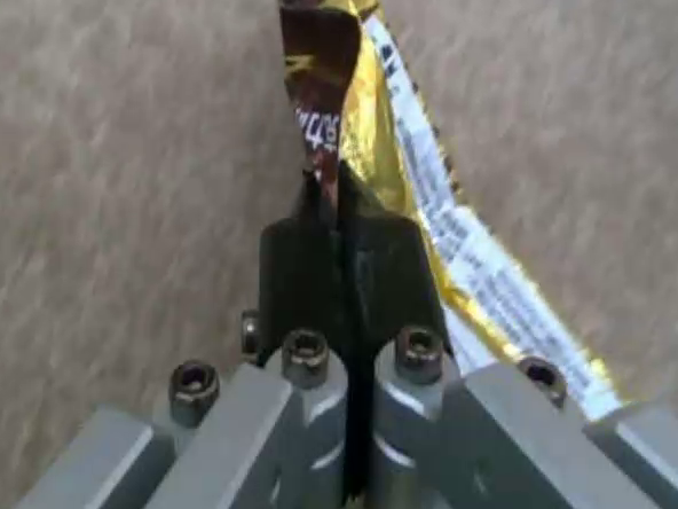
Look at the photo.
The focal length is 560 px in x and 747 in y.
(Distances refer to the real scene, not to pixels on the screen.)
<question>How much distance lies between pixel x=556, y=133 and pixel x=86, y=462, point to point?</question>
<answer>17.1 centimeters</answer>
<question>Checking: how far is pixel x=107, y=103 from my camera right now?</question>
<answer>13.7 centimeters</answer>
<question>If I'm looking through this camera, how far away is pixel x=556, y=133?</question>
<answer>19.6 centimeters</answer>
<question>Determine whether pixel x=246, y=161 is positioned at a distance of less than 9 centimeters from the camera.</question>
<answer>no</answer>
<question>Say the depth of pixel x=86, y=462.</question>
<answer>7.1 centimeters</answer>
<question>In terms of depth, which comes first from the camera: pixel x=87, y=453 or pixel x=147, y=63?</question>
<answer>pixel x=87, y=453</answer>
